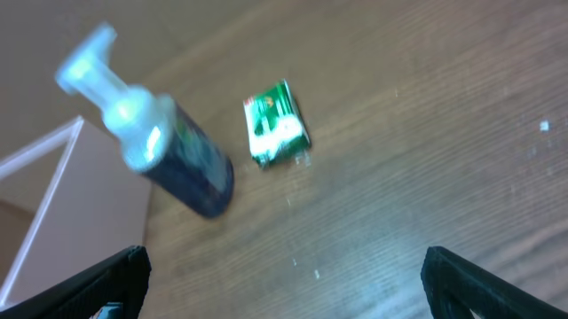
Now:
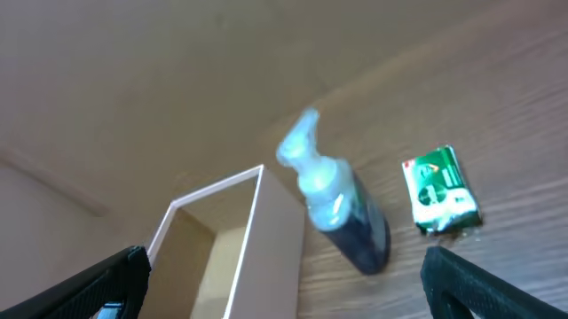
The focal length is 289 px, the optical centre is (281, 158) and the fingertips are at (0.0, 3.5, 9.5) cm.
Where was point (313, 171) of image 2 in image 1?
[117, 101]
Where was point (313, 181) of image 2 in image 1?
[118, 112]
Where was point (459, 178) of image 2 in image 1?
[289, 107]
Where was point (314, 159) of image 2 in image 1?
[117, 87]
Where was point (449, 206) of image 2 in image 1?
[279, 134]
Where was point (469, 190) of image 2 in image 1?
[299, 118]
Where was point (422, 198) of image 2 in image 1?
[257, 130]
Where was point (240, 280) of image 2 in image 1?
[36, 240]
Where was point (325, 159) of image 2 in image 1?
[134, 89]
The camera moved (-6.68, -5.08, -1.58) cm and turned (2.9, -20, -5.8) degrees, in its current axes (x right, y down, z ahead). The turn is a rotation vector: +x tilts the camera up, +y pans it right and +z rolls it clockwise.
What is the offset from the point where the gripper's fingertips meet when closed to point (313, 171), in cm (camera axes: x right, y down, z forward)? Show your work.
Match in image 1: (117, 101)
Lens distortion: small
With the camera's turn undone = (117, 101) rotated by (-2.9, 20, 5.8) degrees = (238, 112)
Parallax in x = 238 − 313 = -75 px
Pixels from centre = 238 − 281 = -43 px
Depth = (focal length × move right − pixels from centre × move ahead) ÷ parallax = (289 × (-6.68) − (-43) × (-1.58)) ÷ (-75) = (-1930.52 − 67.94) ÷ (-75) = -1998.46 ÷ (-75) = 26.6 cm
Right of the camera = (x − centre x) × depth ÷ focal length = (313 − 281) × 26.6 ÷ 289 = 2.9 cm
Down from the camera = (y − centre y) × depth ÷ focal length = (171 − 158) × 26.6 ÷ 289 = 1.2 cm
From the fingertips = (right, down, depth) − fingertips = (2.9, 1.2, 26.6) − (0.0, 3.5, 9.5) = (2.9, -2.3, 17.1) cm
Would the fingertips close on that exact spot? no
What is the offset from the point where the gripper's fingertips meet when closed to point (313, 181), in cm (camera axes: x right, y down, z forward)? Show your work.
Match in image 1: (118, 112)
Lens distortion: small
With the camera's turn undone = (118, 112) rotated by (-2.9, 20, 5.8) degrees = (237, 122)
Parallax in x = 237 − 313 = -76 px
Pixels from centre = 237 − 281 = -44 px
Depth = (focal length × move right − pixels from centre × move ahead) ÷ parallax = (289 × (-6.68) − (-44) × (-1.58)) ÷ (-76) = (-1930.52 − 69.52) ÷ (-76) = -2000.04 ÷ (-76) = 26.3 cm
Right of the camera = (x − centre x) × depth ÷ focal length = (313 − 281) × 26.3 ÷ 289 = 2.9 cm
Down from the camera = (y − centre y) × depth ÷ focal length = (181 − 158) × 26.3 ÷ 289 = 2.1 cm
From the fingertips = (right, down, depth) − fingertips = (2.9, 2.1, 26.3) − (0.0, 3.5, 9.5) = (2.9, -1.4, 16.8) cm
Would the fingertips close on that exact spot? no
